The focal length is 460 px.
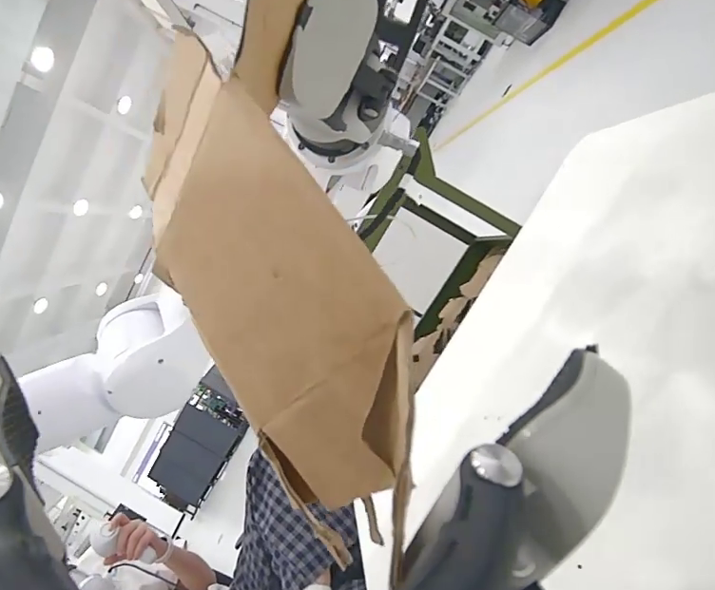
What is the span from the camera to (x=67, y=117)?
4.052 m

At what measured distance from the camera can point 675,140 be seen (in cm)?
45.3

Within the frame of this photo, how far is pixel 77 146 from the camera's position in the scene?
432.8cm

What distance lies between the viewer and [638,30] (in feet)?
6.926

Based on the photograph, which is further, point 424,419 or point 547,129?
point 547,129

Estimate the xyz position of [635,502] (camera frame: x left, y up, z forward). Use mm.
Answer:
(-166, -124, 289)

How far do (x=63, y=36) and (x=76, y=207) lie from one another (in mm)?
1734

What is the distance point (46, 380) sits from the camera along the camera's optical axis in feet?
1.319

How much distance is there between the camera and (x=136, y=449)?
4624 mm

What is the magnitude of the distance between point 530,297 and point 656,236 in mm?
149

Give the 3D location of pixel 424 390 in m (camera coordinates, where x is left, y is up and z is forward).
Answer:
(-0.089, -0.134, 0.655)

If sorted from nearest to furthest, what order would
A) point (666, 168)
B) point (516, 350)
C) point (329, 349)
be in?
point (329, 349)
point (666, 168)
point (516, 350)

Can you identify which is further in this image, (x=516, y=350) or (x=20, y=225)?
(x=20, y=225)

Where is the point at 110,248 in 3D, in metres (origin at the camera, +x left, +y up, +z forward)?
(3.274, 0.652, 5.546)

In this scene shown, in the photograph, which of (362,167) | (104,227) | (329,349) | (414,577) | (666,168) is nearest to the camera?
(414,577)

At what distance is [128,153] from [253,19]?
5.910 m

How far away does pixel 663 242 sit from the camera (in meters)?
0.395

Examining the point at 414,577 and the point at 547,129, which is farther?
the point at 547,129

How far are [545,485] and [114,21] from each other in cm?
548.9

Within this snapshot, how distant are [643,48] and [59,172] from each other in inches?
186.63

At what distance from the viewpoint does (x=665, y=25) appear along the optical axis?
1.927 metres

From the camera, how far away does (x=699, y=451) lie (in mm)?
273

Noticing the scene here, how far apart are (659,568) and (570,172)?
0.483m
